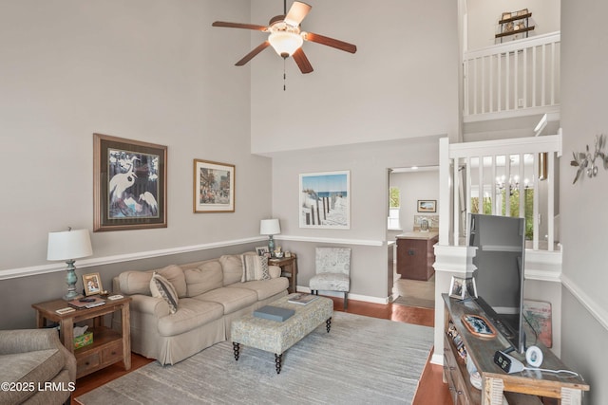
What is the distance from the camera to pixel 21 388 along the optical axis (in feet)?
5.90

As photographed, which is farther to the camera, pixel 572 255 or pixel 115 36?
pixel 115 36

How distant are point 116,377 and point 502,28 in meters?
7.39

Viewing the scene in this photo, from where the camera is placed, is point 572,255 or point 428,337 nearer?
point 572,255

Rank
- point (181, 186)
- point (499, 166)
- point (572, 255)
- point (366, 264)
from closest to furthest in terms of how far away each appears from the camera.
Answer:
1. point (572, 255)
2. point (181, 186)
3. point (366, 264)
4. point (499, 166)

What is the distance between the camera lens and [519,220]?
1.75 m

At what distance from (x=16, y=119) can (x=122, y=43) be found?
56.2 inches

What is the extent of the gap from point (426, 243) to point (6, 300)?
21.4ft

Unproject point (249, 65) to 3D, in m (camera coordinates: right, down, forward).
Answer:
(-0.95, -2.39, 5.39)

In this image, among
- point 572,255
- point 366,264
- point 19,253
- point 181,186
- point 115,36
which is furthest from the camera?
point 366,264

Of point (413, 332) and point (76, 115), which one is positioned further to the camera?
point (413, 332)

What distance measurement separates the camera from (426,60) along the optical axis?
407 centimetres

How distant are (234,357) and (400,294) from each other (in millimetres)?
3421

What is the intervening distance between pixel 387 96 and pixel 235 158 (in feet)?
8.39

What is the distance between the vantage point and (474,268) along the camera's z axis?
7.55 feet

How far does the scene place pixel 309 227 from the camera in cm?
562

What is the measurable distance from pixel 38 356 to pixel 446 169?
3534mm

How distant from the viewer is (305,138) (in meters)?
5.00

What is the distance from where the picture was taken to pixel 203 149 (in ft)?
14.9

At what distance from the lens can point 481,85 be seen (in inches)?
183

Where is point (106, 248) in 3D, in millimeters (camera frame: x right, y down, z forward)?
(-2162, 510, 3381)

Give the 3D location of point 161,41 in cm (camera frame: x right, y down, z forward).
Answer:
(-183, -207, 395)

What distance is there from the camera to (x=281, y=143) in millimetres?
5199
